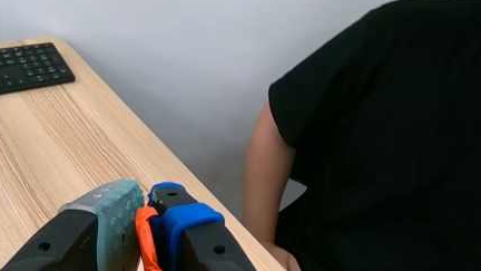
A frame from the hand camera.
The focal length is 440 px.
Q: How far back from the lens is the sleeve @ (307,100)? In metres, please.
A: 0.683
Q: Looking at this picture, how long is the sleeve @ (307,100)? In metres, please.
A: 0.191
